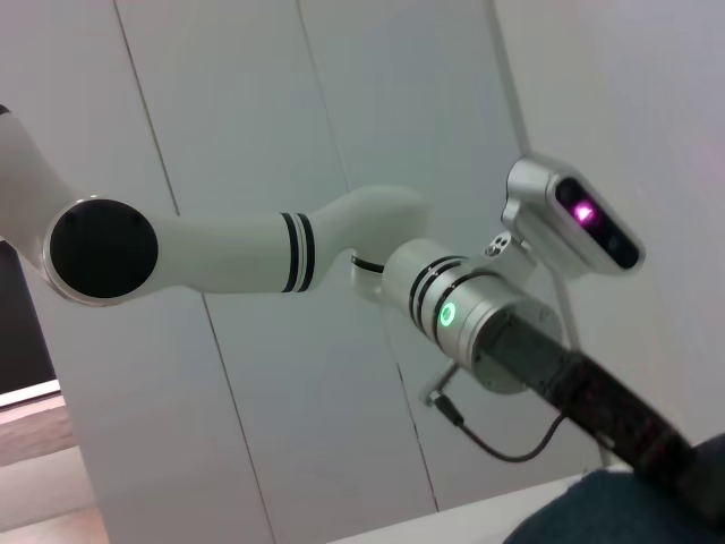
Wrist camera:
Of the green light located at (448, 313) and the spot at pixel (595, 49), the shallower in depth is the green light located at (448, 313).
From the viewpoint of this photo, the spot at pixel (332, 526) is 1.415m away.
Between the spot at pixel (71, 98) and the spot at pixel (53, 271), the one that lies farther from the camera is the spot at pixel (71, 98).
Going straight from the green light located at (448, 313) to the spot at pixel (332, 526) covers 1.148m.
